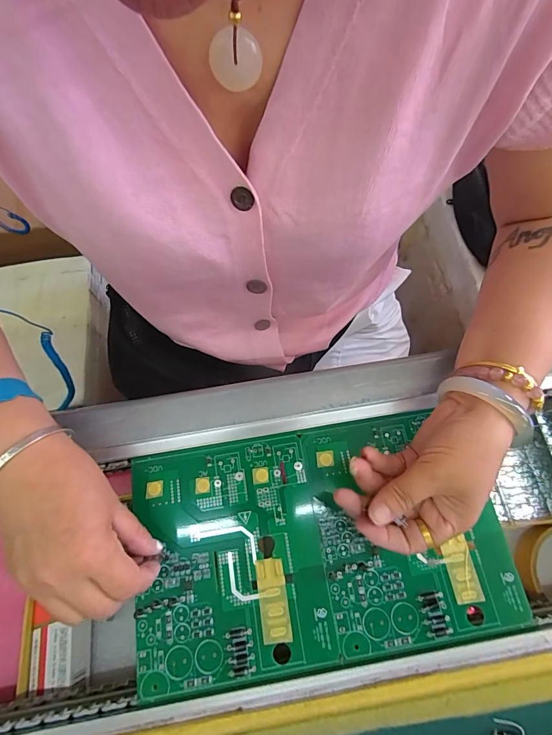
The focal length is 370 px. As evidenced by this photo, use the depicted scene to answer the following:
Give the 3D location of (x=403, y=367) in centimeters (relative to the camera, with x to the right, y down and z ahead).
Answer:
(11.1, 0.0, 32.0)

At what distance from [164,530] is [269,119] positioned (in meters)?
0.288

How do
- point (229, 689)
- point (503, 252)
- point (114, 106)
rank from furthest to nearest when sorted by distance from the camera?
point (503, 252) → point (229, 689) → point (114, 106)

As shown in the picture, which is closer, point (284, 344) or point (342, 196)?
point (342, 196)

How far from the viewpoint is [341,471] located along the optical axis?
298 millimetres

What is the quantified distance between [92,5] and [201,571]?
13.04 inches

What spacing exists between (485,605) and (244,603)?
173mm

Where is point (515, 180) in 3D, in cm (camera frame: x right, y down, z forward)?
(21.2, -16.6, 32.5)

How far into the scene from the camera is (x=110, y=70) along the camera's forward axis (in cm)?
17.7

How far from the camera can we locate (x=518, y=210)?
326mm

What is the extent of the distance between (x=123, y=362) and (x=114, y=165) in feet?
0.850

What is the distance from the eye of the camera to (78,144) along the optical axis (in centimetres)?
19.2

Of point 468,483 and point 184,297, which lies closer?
point 468,483

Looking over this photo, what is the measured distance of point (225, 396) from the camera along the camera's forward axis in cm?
31.0

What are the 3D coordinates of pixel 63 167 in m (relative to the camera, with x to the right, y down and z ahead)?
(-0.115, -0.108, 0.199)

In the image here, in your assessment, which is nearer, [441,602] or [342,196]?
[342,196]

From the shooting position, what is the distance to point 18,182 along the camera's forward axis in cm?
22.3

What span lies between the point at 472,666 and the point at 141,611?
0.227m

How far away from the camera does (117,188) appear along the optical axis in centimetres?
21.2

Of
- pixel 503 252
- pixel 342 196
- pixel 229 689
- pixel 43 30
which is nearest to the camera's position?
pixel 43 30

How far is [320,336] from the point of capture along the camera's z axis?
1.268 ft

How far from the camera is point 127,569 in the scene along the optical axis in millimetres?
222
